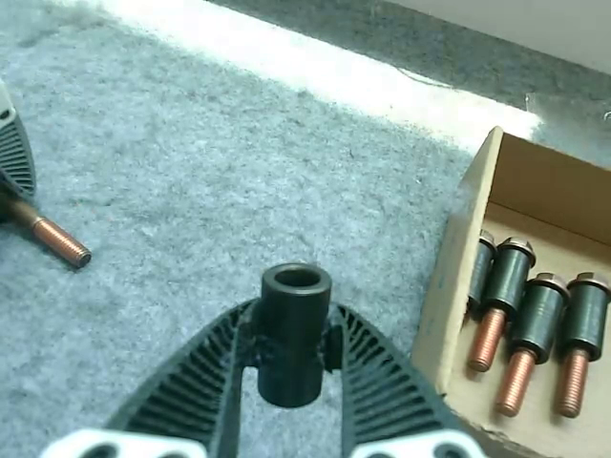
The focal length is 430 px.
How far away does pixel (570, 73) sit from the point where this was shot?
=> About 376 millimetres from the camera.
the black sleeve located at (293, 329) vs the box located at (449, 287), which is further away
=> I think the box.
camera to pixel (173, 415) distance pls
=> Looks like 79 millimetres.
Distance of pixel (32, 298) from the lens?
=> Somewhere near 190 millimetres.
does pixel (244, 322) exceed 300 millimetres in distance from the camera
Yes or no?
=> No.
is pixel (507, 207) further away than 160 millimetres from cam
Yes or no?
=> Yes.
What's the z-distance of pixel (355, 433) from the camera?
=> About 78 millimetres.
